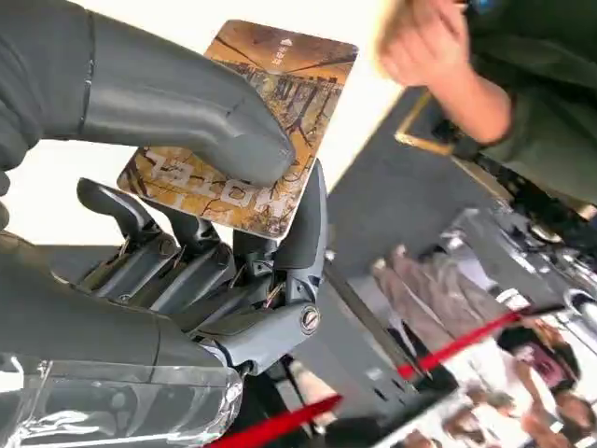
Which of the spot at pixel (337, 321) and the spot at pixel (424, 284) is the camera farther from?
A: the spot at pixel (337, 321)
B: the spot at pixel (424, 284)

B: the spot at pixel (424, 284)

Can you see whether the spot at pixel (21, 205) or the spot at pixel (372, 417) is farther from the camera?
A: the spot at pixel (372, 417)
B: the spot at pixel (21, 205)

A: the spot at pixel (372, 417)

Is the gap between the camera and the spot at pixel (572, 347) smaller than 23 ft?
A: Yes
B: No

A: Yes

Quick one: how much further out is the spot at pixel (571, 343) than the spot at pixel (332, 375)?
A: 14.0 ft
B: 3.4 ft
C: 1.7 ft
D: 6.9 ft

D: 6.9 ft

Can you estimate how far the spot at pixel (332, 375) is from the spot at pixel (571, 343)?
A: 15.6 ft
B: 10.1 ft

B: 10.1 ft

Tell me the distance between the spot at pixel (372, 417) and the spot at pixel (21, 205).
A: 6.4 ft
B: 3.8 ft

B: 3.8 ft

